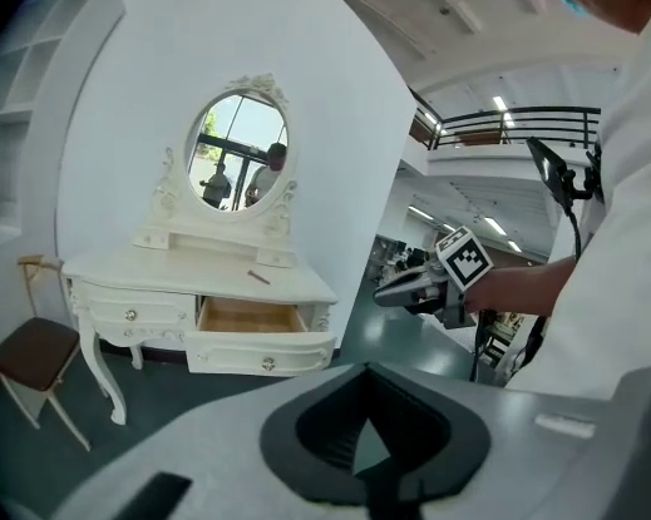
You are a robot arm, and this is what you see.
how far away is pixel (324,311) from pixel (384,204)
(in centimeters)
85.4 centimeters
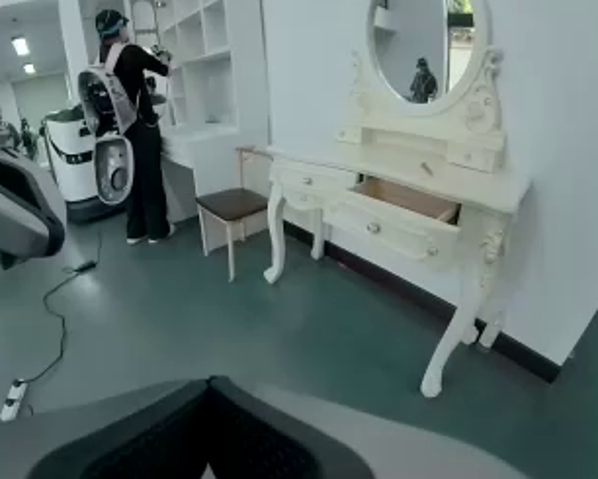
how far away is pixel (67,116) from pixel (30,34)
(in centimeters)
249.9 centimeters
